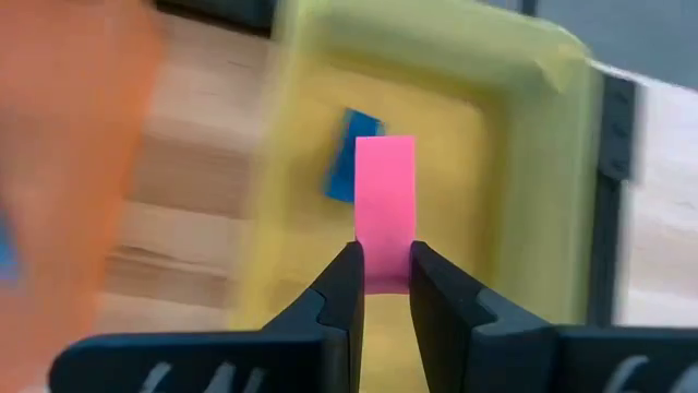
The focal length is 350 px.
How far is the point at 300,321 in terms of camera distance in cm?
6.1

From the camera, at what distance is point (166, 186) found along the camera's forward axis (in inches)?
6.99

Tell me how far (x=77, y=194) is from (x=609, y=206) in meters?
0.283

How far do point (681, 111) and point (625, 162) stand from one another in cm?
8.7

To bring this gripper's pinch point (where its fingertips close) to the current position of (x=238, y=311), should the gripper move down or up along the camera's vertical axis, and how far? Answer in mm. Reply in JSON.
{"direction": "down", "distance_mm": 39}

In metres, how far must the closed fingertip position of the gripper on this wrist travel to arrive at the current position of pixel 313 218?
0.089

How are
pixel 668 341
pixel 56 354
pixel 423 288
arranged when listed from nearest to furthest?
pixel 668 341
pixel 423 288
pixel 56 354

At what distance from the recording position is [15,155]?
0.164 m

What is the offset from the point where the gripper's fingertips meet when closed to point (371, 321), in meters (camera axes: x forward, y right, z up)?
(0.083, -0.002, -0.049)

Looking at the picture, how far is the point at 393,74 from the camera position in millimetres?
195

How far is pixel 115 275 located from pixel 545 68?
9.01 inches

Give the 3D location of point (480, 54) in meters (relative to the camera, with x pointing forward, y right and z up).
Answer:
(0.169, 0.060, 0.069)

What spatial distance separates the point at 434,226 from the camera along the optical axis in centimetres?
19.8

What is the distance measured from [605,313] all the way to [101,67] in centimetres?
30.8

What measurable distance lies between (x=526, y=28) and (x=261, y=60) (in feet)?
0.433

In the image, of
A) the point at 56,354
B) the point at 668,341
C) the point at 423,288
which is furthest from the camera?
the point at 56,354

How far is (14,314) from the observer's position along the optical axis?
0.523ft

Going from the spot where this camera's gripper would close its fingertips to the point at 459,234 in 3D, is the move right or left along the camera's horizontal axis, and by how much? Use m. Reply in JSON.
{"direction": "right", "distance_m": 0.048}

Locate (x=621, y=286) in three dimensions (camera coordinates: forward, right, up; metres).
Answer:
(0.216, 0.164, -0.055)

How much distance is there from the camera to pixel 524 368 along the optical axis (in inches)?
1.75

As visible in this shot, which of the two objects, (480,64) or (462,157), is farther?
(462,157)

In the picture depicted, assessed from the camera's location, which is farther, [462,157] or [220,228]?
[462,157]

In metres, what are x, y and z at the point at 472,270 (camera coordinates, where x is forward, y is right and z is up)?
(0.195, 0.065, -0.040)

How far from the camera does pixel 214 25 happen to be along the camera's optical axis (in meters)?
0.189

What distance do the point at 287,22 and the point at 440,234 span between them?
130 mm

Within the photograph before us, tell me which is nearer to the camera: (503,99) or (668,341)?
(668,341)

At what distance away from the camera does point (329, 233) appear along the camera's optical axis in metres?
0.193
